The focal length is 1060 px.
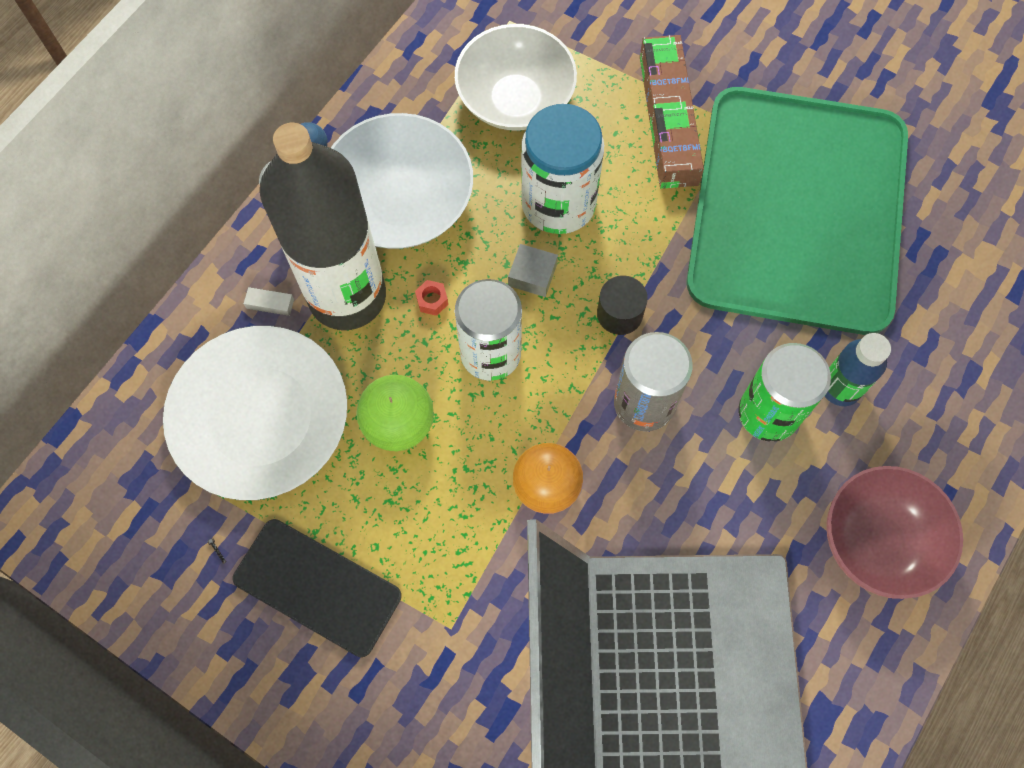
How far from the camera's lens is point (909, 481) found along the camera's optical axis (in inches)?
42.08

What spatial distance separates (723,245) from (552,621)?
0.500 meters

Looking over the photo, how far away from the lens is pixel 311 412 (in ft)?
3.698

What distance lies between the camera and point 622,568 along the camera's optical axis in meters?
1.063

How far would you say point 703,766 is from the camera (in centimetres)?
99.9

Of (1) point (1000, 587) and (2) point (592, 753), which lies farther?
(1) point (1000, 587)

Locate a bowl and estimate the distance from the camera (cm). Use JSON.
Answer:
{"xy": [894, 532], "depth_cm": 108.2}

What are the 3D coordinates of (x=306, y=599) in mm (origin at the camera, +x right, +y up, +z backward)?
(-205, -215, -1057)

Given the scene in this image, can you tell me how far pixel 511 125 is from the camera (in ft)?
3.942

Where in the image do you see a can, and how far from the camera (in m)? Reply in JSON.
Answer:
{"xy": [784, 392], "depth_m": 1.009}

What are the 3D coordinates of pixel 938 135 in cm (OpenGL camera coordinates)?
(50.1, 29.2, -124.6)

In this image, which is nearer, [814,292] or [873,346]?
[873,346]

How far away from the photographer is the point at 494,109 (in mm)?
1254

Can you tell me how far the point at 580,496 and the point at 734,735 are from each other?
275 mm

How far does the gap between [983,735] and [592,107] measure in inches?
48.98

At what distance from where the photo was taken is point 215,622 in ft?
3.470

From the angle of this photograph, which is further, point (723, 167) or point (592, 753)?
point (723, 167)

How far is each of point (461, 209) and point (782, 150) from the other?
15.21 inches

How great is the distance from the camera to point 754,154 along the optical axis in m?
1.234
